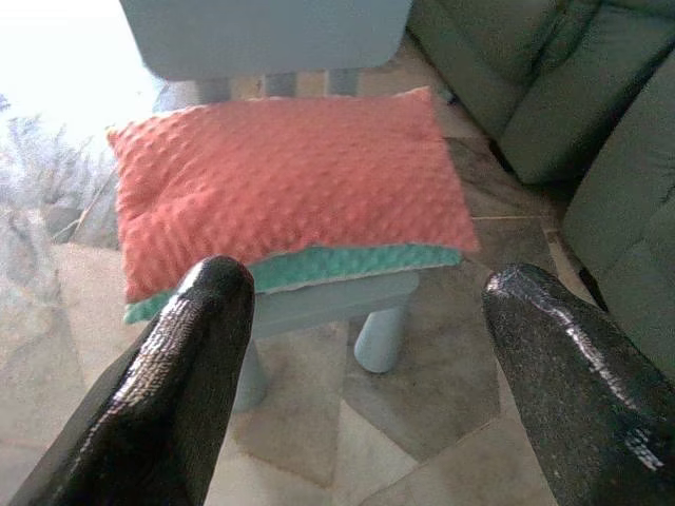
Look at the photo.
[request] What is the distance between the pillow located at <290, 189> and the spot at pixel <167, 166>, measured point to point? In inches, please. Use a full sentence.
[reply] The pillow located at <290, 189> and the spot at pixel <167, 166> sit about 5.8 in from each other.
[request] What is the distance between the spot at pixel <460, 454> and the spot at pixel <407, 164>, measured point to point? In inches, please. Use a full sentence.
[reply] The spot at pixel <460, 454> and the spot at pixel <407, 164> sit about 21.5 in from each other.
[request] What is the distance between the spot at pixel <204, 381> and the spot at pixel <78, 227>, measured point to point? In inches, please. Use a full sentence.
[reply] The spot at pixel <204, 381> and the spot at pixel <78, 227> sit about 41.0 in from each other.
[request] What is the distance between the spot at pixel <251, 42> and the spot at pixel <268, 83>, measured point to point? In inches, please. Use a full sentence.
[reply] The spot at pixel <251, 42> and the spot at pixel <268, 83> sit about 2.4 in from each other.
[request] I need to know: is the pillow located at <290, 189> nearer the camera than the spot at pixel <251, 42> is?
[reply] yes
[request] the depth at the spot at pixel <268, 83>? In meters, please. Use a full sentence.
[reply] The distance from the camera to the spot at pixel <268, 83> is 0.582 m.
